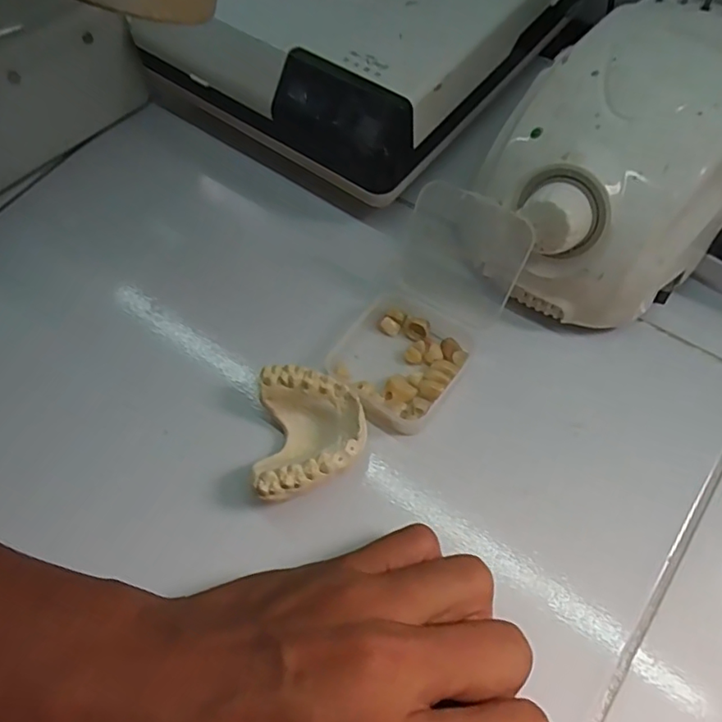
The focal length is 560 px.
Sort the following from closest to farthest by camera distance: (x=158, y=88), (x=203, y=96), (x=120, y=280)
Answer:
(x=203, y=96) < (x=158, y=88) < (x=120, y=280)

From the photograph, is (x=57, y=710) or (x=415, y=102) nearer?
(x=57, y=710)

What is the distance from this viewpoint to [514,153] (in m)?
0.251

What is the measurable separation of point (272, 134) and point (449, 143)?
0.099 meters

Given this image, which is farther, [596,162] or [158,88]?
[158,88]

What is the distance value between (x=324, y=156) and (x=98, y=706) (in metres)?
0.255

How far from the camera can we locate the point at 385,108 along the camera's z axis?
26.6 centimetres

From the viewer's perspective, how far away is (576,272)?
247 mm

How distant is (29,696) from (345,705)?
97 millimetres

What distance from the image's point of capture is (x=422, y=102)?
268mm

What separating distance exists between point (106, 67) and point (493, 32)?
0.761 feet

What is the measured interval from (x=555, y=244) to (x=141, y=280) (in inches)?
14.86

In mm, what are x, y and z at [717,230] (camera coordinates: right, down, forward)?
(163, -59, 255)

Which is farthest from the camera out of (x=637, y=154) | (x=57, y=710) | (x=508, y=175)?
(x=508, y=175)

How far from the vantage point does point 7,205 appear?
0.346 metres

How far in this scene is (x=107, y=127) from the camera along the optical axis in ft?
1.217

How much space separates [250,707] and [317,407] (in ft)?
0.394

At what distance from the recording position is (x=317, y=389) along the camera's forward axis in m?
0.247

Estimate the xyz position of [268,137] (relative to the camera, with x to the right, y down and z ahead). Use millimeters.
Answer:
(-53, -128, 320)

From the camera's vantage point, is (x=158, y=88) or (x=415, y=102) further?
(x=158, y=88)

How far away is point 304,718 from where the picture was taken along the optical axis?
15.8 cm

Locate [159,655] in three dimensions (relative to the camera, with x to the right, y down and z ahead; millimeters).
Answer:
(-63, 92, 175)

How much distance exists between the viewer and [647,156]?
22.6cm
